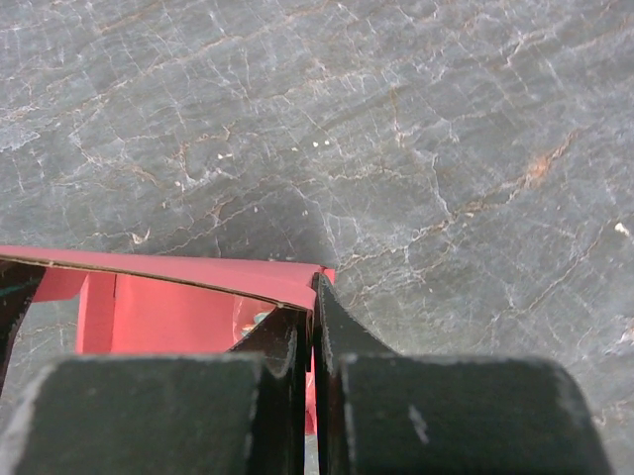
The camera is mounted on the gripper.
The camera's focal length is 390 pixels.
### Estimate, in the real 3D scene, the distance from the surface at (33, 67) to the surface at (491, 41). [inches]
12 inches

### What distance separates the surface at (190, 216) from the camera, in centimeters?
24 centimeters

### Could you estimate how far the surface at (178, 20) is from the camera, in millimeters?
269 millimeters

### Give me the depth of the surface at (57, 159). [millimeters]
251 millimeters

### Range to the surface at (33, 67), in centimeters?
27 centimeters

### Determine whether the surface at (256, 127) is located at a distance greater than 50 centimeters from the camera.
No

